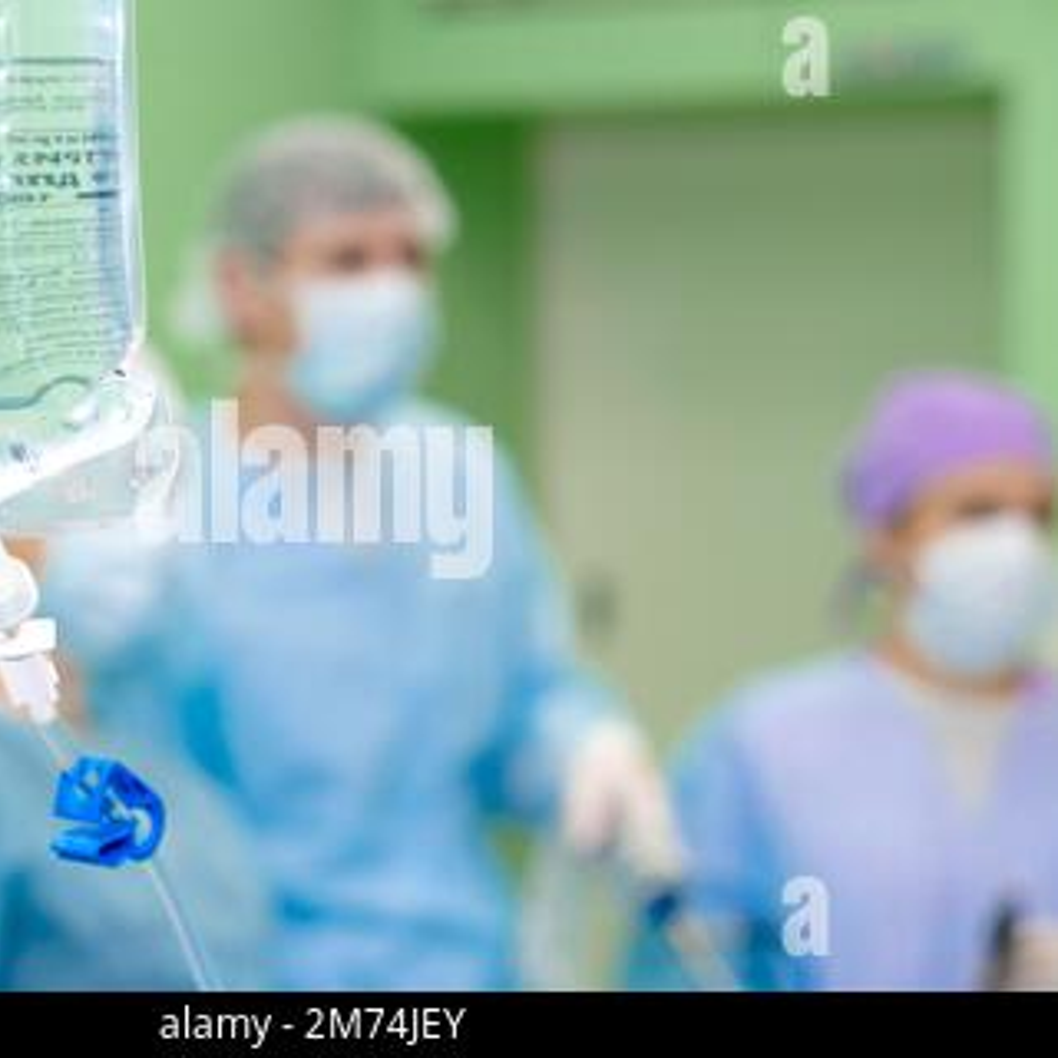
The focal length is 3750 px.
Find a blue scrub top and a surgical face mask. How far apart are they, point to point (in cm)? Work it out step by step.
Blue scrub top: at (371, 732), depth ≈ 329.7 cm
Surgical face mask: at (362, 345), depth ≈ 304.9 cm
Offset across the image ≈ 32.8 cm
Depth offset = 329.7 − 304.9 = 24.8 cm
Total distance = √(offset across the image² + depth offset²) = √(32.8² + 24.8²) = 41.1 cm
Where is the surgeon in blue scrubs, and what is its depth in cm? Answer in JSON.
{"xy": [358, 626], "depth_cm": 330.8}
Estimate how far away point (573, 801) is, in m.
3.301
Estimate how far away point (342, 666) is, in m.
3.319
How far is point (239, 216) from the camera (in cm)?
337.9
